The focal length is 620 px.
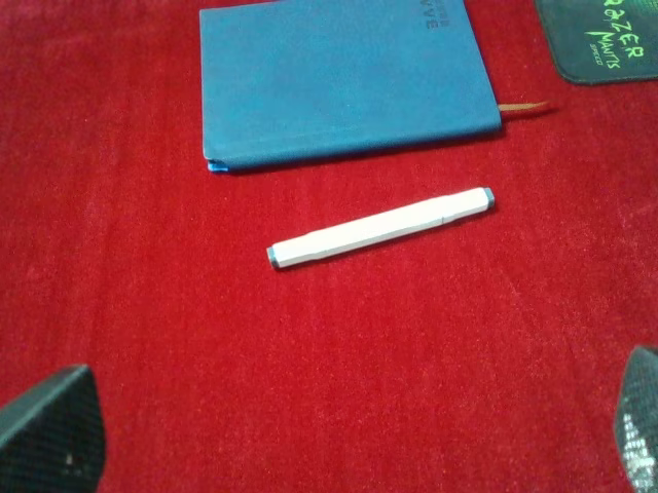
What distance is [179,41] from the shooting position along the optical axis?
0.525 meters

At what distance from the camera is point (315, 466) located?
33.7 centimetres

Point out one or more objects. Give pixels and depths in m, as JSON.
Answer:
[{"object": "pen", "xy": [380, 227], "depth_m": 0.402}, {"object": "orange ribbon", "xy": [524, 106], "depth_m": 0.446}]

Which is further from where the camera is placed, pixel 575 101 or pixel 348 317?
pixel 575 101

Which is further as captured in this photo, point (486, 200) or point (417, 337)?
point (486, 200)

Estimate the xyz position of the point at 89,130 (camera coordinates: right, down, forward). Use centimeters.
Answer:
(-18.1, -8.5, 48.0)

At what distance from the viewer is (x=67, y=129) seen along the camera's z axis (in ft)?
1.582

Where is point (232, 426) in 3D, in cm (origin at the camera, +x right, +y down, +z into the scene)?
(-5.3, 10.3, 35.2)

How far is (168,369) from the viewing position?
0.373 m

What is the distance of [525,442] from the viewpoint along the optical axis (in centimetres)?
33.5

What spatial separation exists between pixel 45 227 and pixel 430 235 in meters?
0.263

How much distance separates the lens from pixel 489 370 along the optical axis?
357 millimetres

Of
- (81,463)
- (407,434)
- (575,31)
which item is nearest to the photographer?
(81,463)

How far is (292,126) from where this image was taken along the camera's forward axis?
447 millimetres

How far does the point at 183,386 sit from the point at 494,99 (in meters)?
0.286

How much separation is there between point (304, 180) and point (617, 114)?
226 millimetres

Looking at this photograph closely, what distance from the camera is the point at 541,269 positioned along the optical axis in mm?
388

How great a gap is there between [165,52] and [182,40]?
19 millimetres
